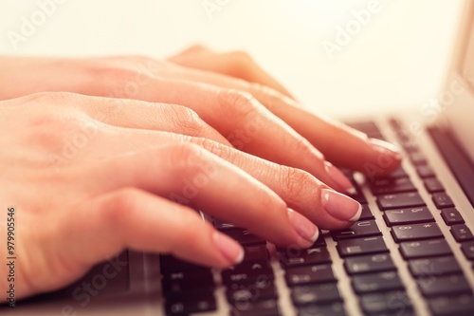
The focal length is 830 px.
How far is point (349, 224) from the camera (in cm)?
24.7
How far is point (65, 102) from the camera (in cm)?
26.7
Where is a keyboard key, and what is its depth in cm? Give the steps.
Location: (434, 267)
Opposite edges: (409, 268), (459, 266)
Size in the image = √((459 − 409)² + (268 − 266)²) = 50 px
Real size ≈ 1.4 cm
Distance = focal length × real size ÷ size in the image = 830 × 1.4 ÷ 50 = 23.2 cm
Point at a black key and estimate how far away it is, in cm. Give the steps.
Location: (415, 232)
Opposite edges: (391, 233), (440, 230)
Size in the image = √((440 − 391)² + (233 − 230)²) = 49 px
Real size ≈ 1.4 cm
Distance = focal length × real size ÷ size in the image = 830 × 1.4 ÷ 49 = 23.7 cm
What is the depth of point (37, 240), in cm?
22.6
